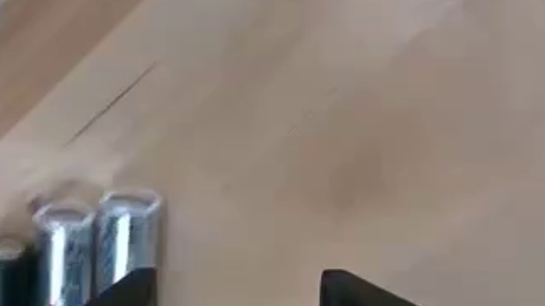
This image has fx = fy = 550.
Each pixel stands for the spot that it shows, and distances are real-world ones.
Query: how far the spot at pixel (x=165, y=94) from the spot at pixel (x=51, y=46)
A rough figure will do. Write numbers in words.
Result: Three centimetres.
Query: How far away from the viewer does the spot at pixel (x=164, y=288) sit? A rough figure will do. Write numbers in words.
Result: Thirteen centimetres.
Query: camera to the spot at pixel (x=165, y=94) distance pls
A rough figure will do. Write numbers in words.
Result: Twelve centimetres.
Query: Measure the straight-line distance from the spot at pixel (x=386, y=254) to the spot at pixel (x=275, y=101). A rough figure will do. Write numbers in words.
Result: Five centimetres.
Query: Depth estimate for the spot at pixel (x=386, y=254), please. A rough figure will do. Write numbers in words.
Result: Thirteen centimetres.
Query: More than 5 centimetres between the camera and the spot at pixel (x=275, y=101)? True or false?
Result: True.
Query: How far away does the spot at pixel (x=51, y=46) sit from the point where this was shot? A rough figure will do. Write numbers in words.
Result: Twelve centimetres.
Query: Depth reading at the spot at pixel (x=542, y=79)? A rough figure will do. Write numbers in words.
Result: Thirteen centimetres.
